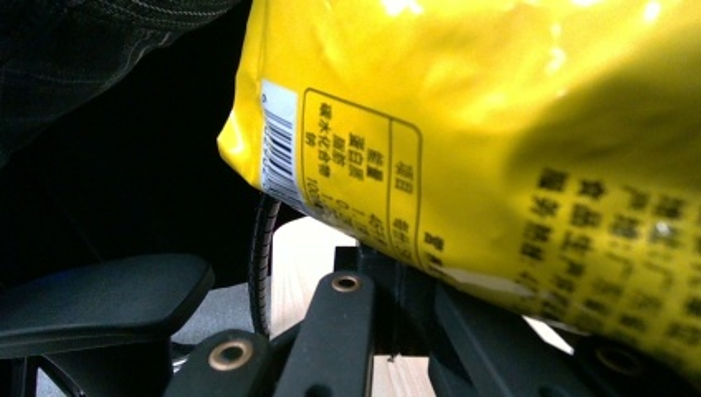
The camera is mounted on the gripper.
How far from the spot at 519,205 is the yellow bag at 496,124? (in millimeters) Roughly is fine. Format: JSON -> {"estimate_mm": 12}
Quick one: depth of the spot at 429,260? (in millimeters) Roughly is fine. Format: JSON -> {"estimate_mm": 66}
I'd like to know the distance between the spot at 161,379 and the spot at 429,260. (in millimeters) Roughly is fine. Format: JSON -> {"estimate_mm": 365}
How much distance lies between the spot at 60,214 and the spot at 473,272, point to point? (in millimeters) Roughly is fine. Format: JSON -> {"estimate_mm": 915}
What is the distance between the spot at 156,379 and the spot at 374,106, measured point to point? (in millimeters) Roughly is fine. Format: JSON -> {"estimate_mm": 374}
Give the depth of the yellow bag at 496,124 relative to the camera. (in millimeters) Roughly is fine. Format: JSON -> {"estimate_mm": 49}
